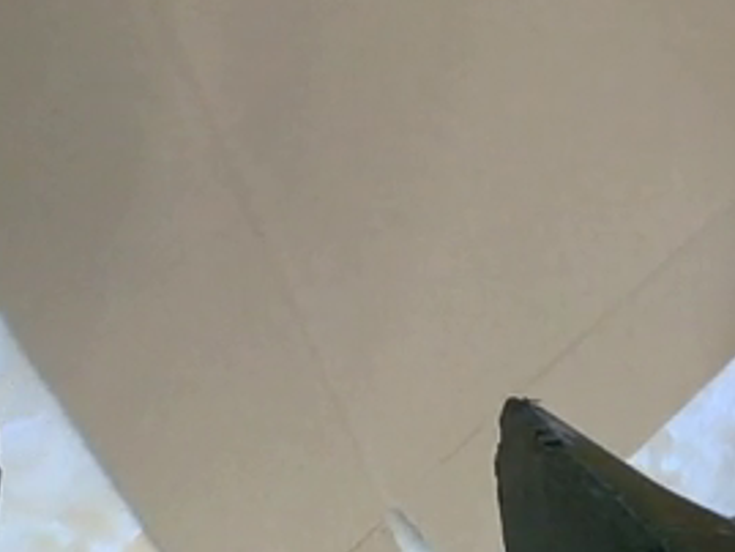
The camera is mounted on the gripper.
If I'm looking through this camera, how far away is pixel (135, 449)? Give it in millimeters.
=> 242 mm.
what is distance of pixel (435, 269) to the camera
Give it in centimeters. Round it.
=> That's 30 cm.
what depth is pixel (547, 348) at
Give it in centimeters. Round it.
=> About 35 cm.
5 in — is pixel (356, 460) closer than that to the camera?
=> no
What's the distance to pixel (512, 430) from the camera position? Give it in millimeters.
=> It's about 143 mm away.
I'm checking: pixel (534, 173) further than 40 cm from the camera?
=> no
